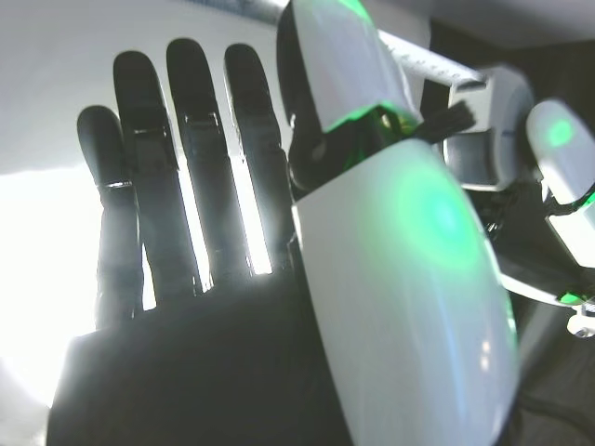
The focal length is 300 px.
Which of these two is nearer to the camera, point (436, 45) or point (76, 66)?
point (76, 66)

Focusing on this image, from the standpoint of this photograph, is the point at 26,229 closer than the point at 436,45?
Yes

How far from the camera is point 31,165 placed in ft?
0.84

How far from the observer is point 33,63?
9.26 inches

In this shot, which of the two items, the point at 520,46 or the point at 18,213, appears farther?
the point at 520,46

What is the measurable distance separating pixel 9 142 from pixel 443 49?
1.929ft

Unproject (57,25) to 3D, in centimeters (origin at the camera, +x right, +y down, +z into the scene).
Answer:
(-20.7, -18.2, 23.5)

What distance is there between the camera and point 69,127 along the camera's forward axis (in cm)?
26.2

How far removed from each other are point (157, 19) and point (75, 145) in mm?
143

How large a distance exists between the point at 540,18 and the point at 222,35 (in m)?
0.43

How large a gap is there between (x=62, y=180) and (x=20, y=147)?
41 millimetres

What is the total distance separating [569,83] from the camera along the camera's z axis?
44.5 centimetres

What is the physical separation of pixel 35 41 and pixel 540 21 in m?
0.60

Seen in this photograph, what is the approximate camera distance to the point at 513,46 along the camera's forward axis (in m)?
0.47

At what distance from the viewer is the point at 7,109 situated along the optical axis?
0.24m

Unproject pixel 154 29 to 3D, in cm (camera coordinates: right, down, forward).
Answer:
(-13.9, -20.1, 27.2)

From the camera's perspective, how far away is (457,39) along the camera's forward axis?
45.7 centimetres

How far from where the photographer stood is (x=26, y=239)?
27.3cm

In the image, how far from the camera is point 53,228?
0.28 meters

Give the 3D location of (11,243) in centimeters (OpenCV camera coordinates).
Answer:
(-27.6, 0.5, 26.8)

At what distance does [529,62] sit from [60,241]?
0.72 metres
